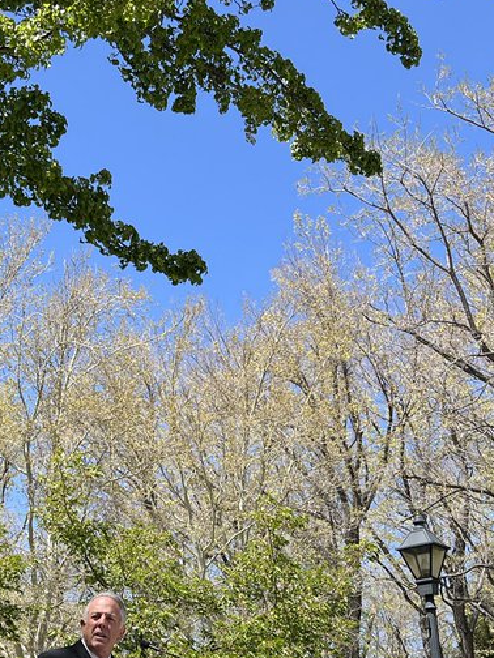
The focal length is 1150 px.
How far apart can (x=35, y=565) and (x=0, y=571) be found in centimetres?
925

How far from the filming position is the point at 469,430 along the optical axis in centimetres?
2504

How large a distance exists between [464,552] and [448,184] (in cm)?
1255

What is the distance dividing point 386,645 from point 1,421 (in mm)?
15876

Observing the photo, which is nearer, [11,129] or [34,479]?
[11,129]

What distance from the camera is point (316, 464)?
29.4 meters

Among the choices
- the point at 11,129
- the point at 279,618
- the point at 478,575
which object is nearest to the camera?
the point at 11,129

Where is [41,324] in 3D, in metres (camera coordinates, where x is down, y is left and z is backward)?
(-0.11, 5.35, -29.50)

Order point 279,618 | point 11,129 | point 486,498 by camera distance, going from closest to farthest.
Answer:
point 11,129
point 279,618
point 486,498

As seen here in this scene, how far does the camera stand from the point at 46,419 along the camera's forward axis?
28.5 m

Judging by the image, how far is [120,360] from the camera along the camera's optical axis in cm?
3032

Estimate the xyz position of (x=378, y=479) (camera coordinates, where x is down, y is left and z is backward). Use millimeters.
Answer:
(3737, -3211, -28531)

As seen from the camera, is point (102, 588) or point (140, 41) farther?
point (102, 588)

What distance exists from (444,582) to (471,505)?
1832mm

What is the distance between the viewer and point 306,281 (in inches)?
1214

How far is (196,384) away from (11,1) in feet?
71.7

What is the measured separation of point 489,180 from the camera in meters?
22.5

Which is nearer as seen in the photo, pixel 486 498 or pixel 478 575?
pixel 486 498

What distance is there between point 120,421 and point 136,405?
65 cm

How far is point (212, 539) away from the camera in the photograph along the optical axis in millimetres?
26884

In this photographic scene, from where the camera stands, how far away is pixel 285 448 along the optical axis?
29.4 metres

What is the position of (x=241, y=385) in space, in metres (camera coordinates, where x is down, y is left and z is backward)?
(1.48, 0.17, -29.67)

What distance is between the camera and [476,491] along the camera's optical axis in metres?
21.8
